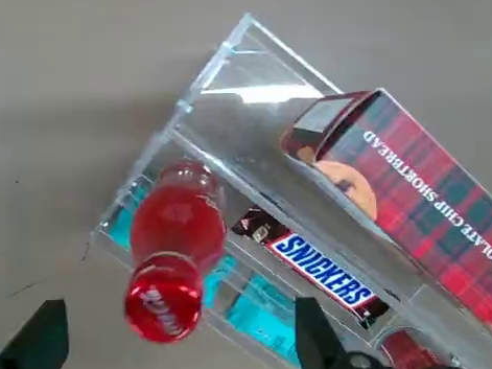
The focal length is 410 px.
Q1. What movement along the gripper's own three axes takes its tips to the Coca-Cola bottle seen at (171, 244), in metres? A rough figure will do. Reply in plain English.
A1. To get to the Coca-Cola bottle seen at (171, 244): 0.01 m to the left, 0.01 m up and 0.03 m forward.

